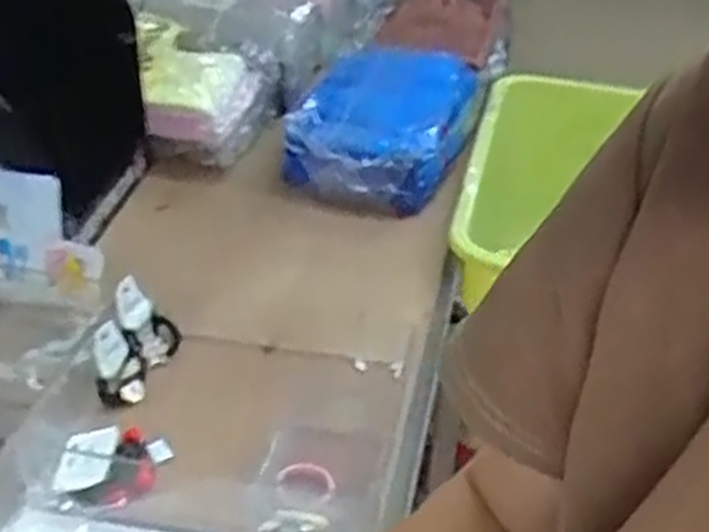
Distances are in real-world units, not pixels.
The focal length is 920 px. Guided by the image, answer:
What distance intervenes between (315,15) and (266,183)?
0.269 m

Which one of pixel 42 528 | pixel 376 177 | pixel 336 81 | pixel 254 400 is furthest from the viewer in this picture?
pixel 336 81

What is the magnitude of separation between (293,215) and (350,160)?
0.098 metres

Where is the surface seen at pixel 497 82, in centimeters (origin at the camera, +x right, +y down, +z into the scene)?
(20.2, -26.0, 130.0)

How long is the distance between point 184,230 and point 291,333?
9.06 inches

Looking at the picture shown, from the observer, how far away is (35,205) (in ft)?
2.902

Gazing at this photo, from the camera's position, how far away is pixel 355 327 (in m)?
0.953

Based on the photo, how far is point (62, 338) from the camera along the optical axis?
0.890m

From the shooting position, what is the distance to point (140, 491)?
0.722 meters

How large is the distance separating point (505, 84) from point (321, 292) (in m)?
0.522

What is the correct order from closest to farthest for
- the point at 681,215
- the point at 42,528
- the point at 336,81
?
1. the point at 681,215
2. the point at 42,528
3. the point at 336,81

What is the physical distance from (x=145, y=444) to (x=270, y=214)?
1.288 ft

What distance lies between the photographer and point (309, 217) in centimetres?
106.9

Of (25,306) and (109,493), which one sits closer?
(109,493)

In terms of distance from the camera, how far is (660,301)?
24.7cm

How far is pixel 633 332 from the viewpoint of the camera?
25.4cm

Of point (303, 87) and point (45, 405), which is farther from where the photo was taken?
point (303, 87)

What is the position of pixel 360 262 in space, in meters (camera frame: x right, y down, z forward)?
(0.007, -0.003, 0.975)

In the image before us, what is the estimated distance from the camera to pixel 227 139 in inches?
44.19

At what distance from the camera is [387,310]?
96.9cm

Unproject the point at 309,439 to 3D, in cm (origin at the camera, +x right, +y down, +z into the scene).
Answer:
(-3.9, 15.2, 80.8)

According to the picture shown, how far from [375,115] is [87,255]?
1.301 feet

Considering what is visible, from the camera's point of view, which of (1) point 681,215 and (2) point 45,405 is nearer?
(1) point 681,215
